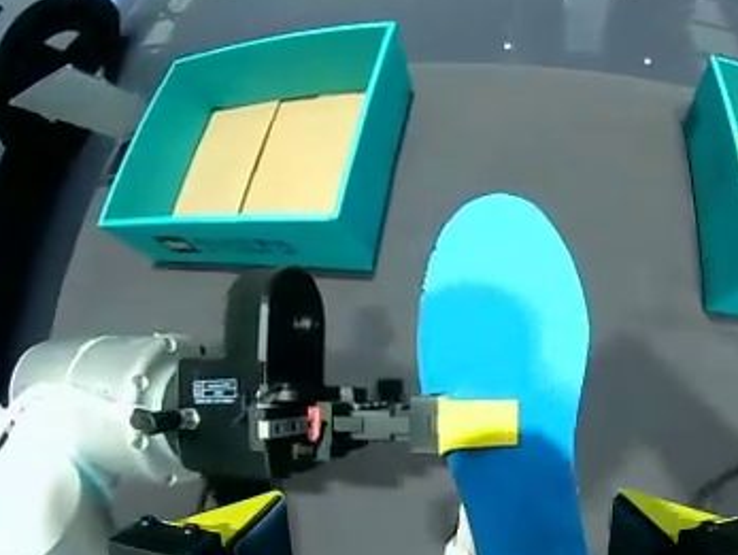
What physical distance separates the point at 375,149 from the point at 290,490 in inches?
16.09

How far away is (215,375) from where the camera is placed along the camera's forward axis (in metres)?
0.219

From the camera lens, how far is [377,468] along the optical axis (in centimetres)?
46.8

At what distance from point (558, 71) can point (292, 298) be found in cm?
57.8

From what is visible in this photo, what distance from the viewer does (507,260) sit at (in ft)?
0.748

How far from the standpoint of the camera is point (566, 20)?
2.107ft

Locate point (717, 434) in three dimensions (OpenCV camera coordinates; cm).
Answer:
(38.6, 16.8, 37.0)

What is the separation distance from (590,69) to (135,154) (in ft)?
2.247

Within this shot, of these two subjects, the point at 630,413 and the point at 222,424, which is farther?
the point at 630,413

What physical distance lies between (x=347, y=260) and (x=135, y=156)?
0.369 meters

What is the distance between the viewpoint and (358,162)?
46.2 centimetres

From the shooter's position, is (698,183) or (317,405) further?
(698,183)

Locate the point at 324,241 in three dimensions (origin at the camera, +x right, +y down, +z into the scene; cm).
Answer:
(-4.8, -3.9, 48.4)

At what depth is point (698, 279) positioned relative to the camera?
0.436 metres

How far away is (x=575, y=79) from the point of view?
580 mm

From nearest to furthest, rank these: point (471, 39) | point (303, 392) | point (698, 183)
point (303, 392) → point (698, 183) → point (471, 39)

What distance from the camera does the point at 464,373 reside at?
0.693ft

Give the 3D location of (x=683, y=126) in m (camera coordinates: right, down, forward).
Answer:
(0.430, -0.236, 0.504)

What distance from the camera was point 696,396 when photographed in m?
0.393

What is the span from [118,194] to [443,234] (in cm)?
52.5

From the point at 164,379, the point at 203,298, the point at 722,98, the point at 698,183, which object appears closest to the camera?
the point at 164,379

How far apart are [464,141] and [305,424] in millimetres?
489

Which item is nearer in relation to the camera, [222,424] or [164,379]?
[222,424]
